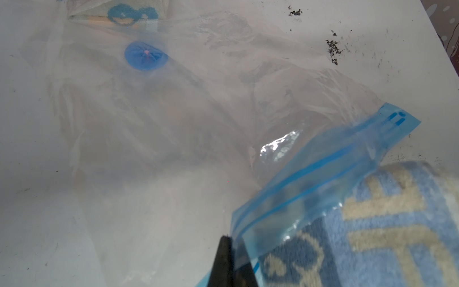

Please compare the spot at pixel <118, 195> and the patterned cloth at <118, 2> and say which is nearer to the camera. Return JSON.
{"value": "spot at pixel <118, 195>"}

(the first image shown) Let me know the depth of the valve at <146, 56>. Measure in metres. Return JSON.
{"value_m": 0.262}

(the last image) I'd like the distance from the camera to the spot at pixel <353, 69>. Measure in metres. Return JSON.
{"value_m": 0.336}

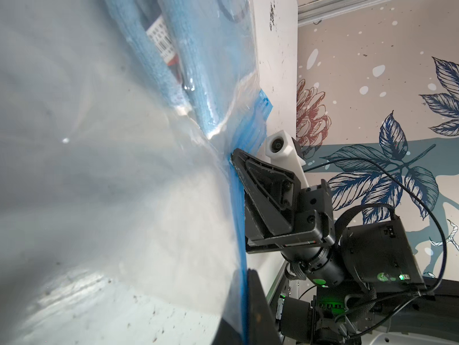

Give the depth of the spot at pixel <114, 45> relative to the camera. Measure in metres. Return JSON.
{"value_m": 0.100}

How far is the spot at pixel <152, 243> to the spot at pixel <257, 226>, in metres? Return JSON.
{"value_m": 0.096}

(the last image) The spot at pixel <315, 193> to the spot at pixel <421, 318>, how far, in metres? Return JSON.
{"value_m": 0.186}

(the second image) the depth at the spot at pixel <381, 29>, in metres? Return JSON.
{"value_m": 0.540}

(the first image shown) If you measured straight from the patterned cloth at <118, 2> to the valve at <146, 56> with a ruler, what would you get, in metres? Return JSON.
{"value_m": 0.090}

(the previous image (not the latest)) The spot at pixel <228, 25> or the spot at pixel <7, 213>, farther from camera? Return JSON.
{"value": "spot at pixel <228, 25>"}

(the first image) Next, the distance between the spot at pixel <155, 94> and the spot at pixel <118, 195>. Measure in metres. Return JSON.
{"value_m": 0.125}

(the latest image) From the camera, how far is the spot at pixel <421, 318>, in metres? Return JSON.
{"value_m": 0.204}

